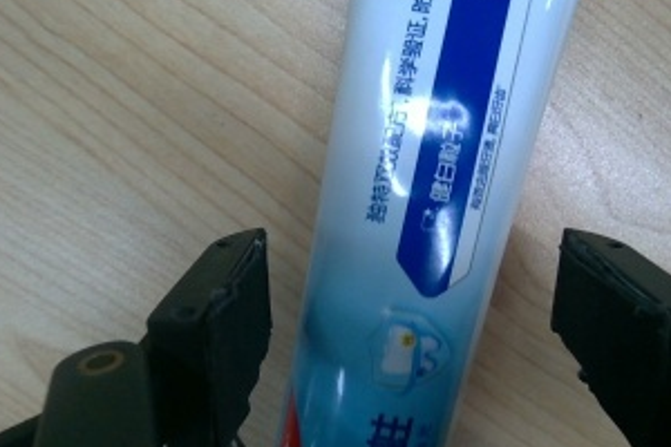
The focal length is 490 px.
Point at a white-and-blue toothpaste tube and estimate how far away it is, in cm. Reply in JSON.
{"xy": [459, 30], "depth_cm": 8.6}
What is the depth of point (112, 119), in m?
0.123
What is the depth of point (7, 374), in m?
0.134
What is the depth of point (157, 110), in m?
0.122
